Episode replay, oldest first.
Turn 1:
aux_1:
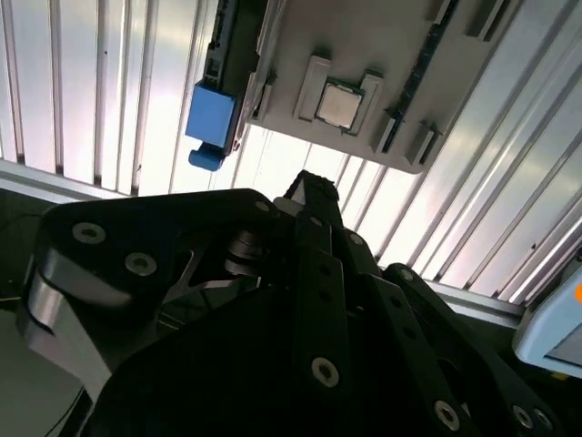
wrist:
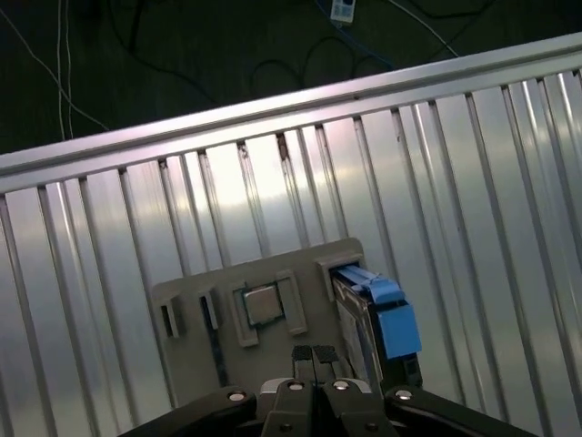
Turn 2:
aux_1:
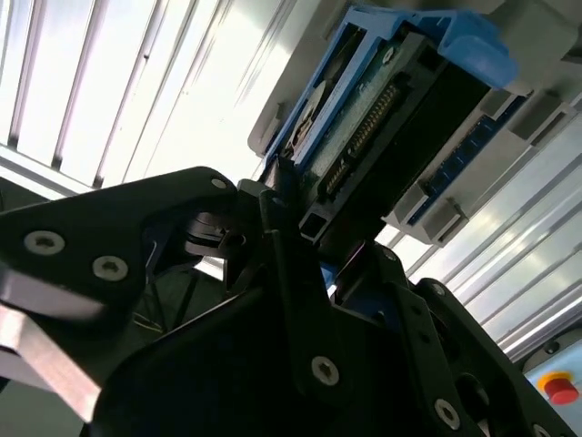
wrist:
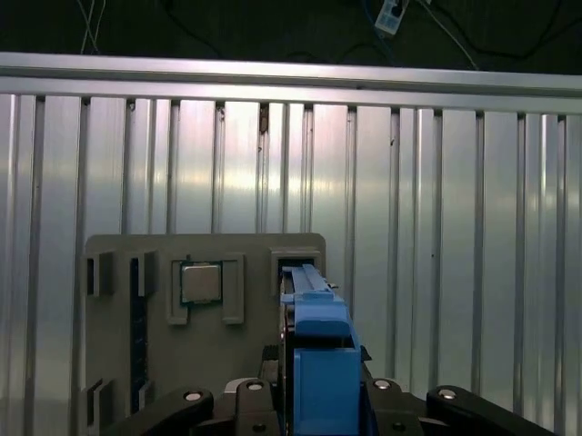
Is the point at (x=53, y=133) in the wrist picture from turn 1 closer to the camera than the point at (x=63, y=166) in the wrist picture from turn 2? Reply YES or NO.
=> NO
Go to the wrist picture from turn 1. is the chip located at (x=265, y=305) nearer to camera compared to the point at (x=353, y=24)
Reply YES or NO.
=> YES
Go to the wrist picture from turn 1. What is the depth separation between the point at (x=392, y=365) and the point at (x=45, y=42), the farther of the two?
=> Approx. 0.97 m
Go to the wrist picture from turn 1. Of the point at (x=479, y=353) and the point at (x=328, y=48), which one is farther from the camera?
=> The point at (x=328, y=48)
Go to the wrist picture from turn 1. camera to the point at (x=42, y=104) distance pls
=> Approx. 1.17 m
